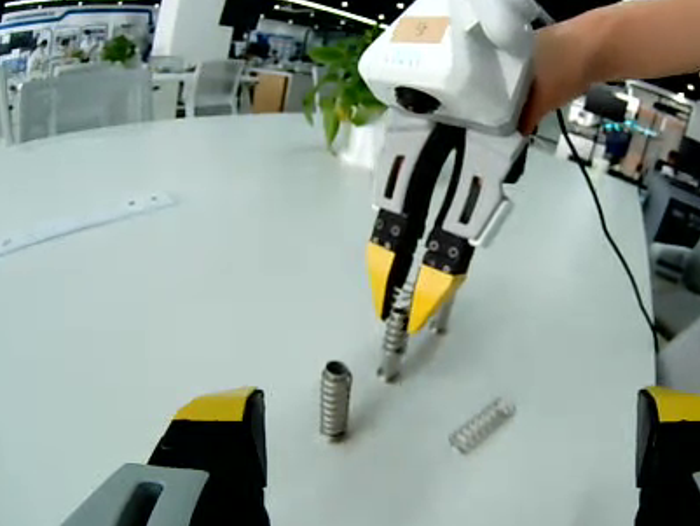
**Question:** Compute the depth of the upright pin at column 334, row 397 in camera coordinates. [cm] A rough figure will do.
**Answer:** I'd say 18cm.

**Question:** Is the loose spring at column 480, row 422 more distant from the camera than 42cm? Yes or no?
**Answer:** No.

**Question:** Looking at this photo, what's the depth of pixel column 264, row 53 in cm? A rough figure will do.
**Answer:** 563cm.

**Question:** Find the distance between the loose spring at column 480, row 422 and the upright pin at column 334, row 397. [cm] A rough figure will do.
**Answer:** Around 10cm, point to point.

**Question:** how far away is pixel column 170, row 395 from the camera in this shot
[cm] A rough figure will do.
**Answer:** Close to 21cm.

